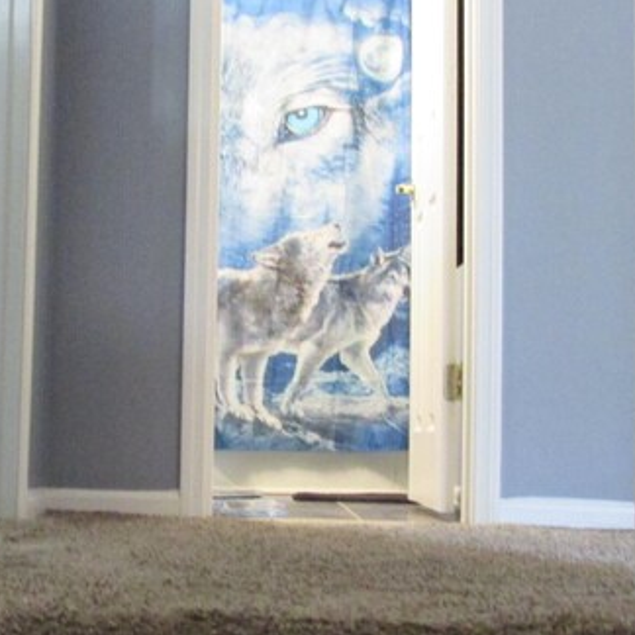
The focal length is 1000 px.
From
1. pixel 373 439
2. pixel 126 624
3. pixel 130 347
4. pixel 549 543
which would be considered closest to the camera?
pixel 126 624

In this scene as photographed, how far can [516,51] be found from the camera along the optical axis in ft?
7.97

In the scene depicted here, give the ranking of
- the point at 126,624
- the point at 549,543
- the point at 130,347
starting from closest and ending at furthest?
the point at 126,624
the point at 549,543
the point at 130,347

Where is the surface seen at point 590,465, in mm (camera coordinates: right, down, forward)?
(614, 335, 2290)

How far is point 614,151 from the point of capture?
7.84 feet

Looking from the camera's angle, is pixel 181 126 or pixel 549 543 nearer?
pixel 549 543

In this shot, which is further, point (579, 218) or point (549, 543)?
point (579, 218)

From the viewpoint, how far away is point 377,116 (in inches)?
162

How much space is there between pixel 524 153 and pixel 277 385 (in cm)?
179

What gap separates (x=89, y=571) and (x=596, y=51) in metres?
1.75

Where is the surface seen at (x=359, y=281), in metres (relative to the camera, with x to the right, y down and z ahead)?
(0.16, -0.14, 4.00)

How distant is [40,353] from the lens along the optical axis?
7.00 feet

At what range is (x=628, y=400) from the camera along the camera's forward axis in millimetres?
2301

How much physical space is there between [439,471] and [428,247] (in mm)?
620

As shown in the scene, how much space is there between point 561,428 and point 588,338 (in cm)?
21

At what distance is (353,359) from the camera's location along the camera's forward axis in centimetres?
396

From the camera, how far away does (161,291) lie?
226 cm

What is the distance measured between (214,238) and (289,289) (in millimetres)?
1701

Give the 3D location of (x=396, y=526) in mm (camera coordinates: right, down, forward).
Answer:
(168, 446, 2136)

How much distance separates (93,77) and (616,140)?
3.98 feet

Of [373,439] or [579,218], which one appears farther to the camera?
[373,439]

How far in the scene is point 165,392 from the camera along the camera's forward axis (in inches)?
87.7

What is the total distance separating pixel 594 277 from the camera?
235 centimetres
